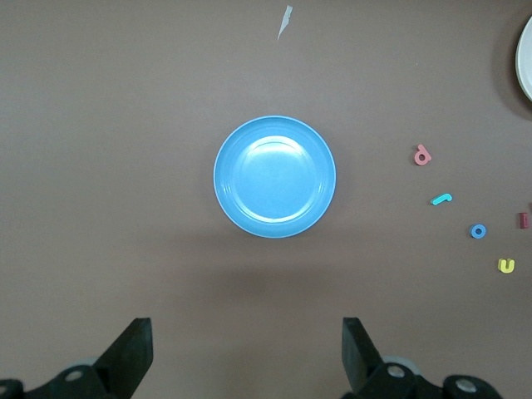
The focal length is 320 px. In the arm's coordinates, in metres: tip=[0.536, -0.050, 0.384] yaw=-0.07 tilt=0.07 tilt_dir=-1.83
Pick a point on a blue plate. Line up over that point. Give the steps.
Blue plate: pixel (274, 165)
Going straight down, the gripper lands at: (265, 204)
Error right in the picture ≈ 0.016 m
Error up in the picture ≈ 0.063 m
Picture right, in the arm's axes = (cos(yaw), sin(yaw)) = (cos(-0.07), sin(-0.07)) = (0.998, -0.070)
Picture up, in the arm's axes = (-sin(yaw), cos(yaw)) = (0.070, 0.998)
Move = error right × picture right + error up × picture up = 0.016 × (0.998, -0.070) + 0.063 × (0.070, 0.998) = (0.020, 0.062) m
Goal = tip + move = (0.536, -0.050) + (0.020, 0.062) = (0.556, 0.012) m
Distance to move = √(0.020² + 0.062²) = 0.065 m
Lined up already (within 0.02 m)? 0.065 ≥ 0.02, so no
